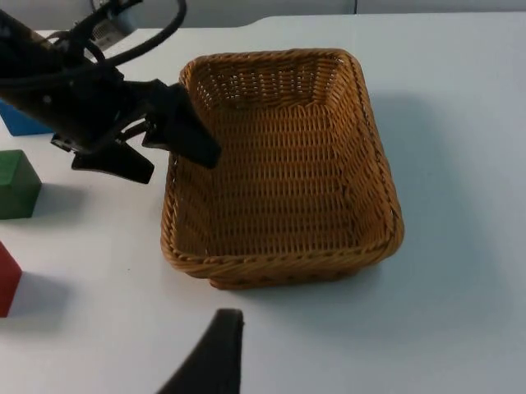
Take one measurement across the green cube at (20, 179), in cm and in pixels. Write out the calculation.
Actual size: about 6.8 cm
Opposite edges: (20, 150), (20, 217)
Size in pixels = 217 - 150 = 67 px
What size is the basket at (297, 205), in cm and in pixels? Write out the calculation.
Actual size: about 19.8 cm
Opposite edges: (168, 175), (387, 161)
Size in pixels = sqrt((387 - 168)^2 + (175 - 161)^2) = 219 px
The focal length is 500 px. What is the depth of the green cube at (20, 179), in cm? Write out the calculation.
Depth = focal length * actual size / size in pixels = 500 * 6.8 / 67 = 50.7 cm
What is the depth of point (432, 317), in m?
0.425
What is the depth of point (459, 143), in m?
0.559
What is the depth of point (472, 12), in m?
0.732
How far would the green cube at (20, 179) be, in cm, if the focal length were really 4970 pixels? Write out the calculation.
Depth = focal length * actual size / size in pixels = 4970 * 6.8 / 67 = 504.4 cm
